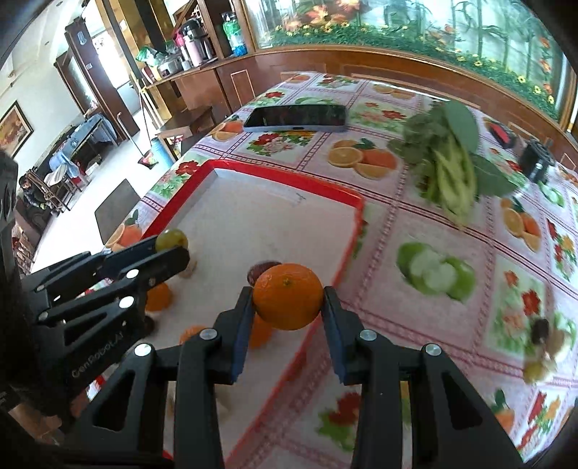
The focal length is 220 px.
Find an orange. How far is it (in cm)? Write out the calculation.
Pixel: (288, 296)
Endpoints: (253, 296), (323, 296)
Size in pixels = 323 - 253 = 70 px
Real size ≈ 3.4 cm
Distance = focal length * real size / size in pixels = 220 * 3.4 / 70 = 10.7 cm
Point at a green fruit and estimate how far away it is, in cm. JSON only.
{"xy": [172, 238], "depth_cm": 14.3}
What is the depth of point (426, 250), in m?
0.18
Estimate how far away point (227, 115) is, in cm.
125.6
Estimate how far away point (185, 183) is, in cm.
24.7
